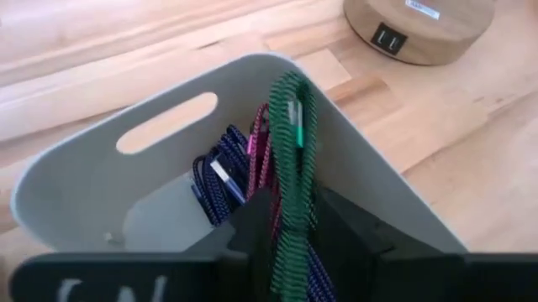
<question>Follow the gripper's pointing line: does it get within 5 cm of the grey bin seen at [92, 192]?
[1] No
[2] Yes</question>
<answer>1</answer>
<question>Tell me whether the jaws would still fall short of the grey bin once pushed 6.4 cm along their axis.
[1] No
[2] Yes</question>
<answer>1</answer>
